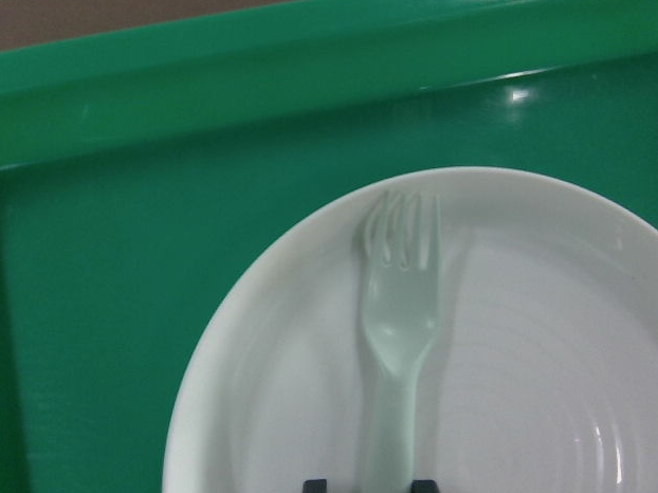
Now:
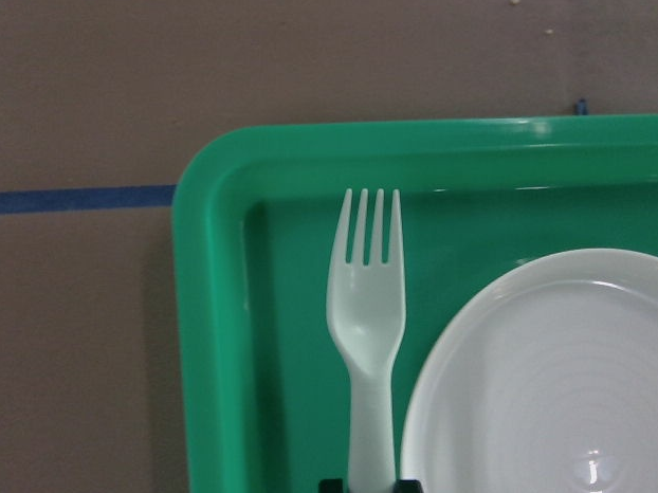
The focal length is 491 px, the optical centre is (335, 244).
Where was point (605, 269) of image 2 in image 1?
[449, 195]
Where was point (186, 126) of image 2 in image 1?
out of view
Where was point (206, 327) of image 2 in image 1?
out of view
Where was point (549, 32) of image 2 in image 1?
out of view
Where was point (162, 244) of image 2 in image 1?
out of view
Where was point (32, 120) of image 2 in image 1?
out of view
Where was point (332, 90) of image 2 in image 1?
[76, 25]
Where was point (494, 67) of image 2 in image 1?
out of view
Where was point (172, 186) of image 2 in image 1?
out of view
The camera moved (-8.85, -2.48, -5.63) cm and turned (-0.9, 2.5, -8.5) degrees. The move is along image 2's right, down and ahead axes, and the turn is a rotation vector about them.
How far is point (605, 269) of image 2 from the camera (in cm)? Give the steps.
Same point in image 1: (449, 195)
Lens distortion: small
Corrected for the turn = (449, 195) rotated by (0.9, -2.5, 8.5) degrees = (433, 203)
Disparity in x = 433 - 605 = -172 px
Pixels from centre = 433 - 335 = 98 px
Depth = (focal length · move right - pixels from centre · move ahead) / disparity = (491 · (-8.85) - 98 · (-5.63)) / (-172) = (-4345.35 - (-551.74)) / (-172) = -3793.61 / (-172) = 22.1 cm
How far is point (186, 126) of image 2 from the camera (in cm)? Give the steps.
Same point in image 1: out of view, so can't triangulate
Estimated depth ≈ 22.1 cm
